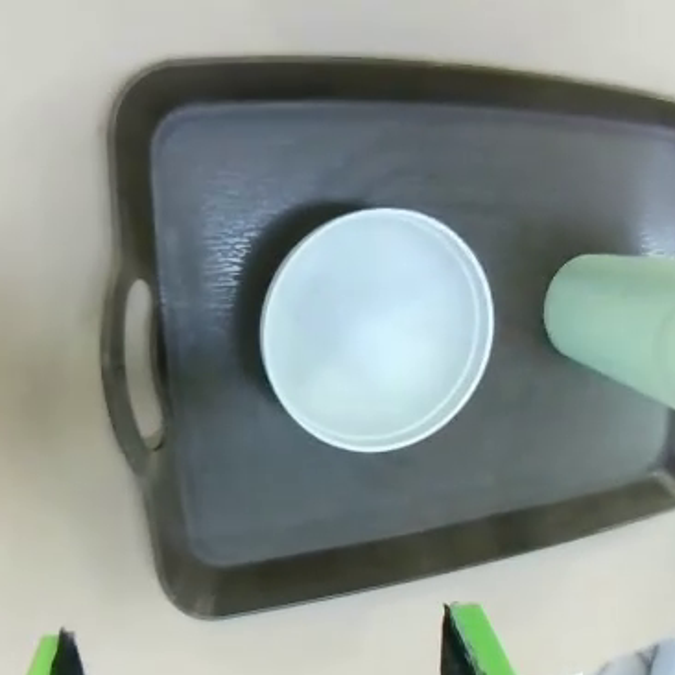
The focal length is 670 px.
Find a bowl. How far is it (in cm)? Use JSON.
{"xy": [378, 331], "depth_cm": 34.5}
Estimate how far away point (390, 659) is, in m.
0.44
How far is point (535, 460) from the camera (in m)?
0.42
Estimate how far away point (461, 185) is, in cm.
34.9
